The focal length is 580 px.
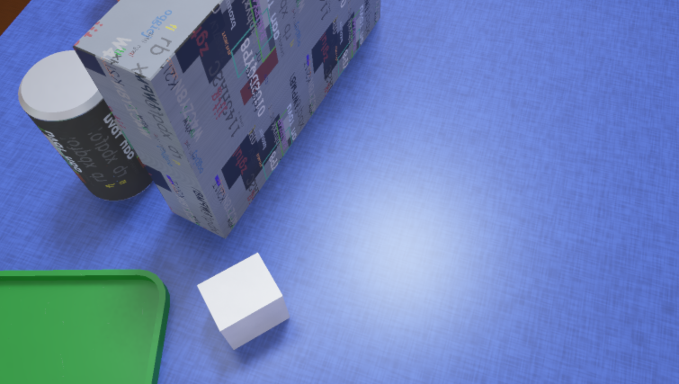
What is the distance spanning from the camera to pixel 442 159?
1.703 feet

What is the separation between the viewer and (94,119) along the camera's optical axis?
0.419 m

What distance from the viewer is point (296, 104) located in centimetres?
50.5

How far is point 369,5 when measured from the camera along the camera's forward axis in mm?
566

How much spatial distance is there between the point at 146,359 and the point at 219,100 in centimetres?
20.3

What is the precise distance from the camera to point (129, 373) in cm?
43.0

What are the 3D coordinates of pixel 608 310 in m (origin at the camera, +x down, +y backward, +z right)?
(0.092, -0.444, 0.208)

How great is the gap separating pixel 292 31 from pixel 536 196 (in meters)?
0.247

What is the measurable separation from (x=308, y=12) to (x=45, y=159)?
280 mm

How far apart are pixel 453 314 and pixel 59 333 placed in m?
0.303

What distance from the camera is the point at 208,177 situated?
0.416 metres

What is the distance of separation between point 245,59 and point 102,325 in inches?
9.19

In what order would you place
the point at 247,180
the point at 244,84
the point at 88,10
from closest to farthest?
the point at 244,84, the point at 247,180, the point at 88,10

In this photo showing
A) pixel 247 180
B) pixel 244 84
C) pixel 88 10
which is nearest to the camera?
pixel 244 84

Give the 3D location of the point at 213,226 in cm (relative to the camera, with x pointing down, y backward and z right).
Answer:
(2.8, -47.4, -10.3)

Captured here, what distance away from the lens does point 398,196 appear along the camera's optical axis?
1.645 ft

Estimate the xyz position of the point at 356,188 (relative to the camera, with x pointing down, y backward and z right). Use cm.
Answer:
(-0.3, -50.7, 1.5)

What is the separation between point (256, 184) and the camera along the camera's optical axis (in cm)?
49.8

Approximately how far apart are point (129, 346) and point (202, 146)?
0.170m

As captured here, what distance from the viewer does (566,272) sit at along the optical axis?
461mm

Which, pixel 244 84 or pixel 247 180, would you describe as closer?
pixel 244 84
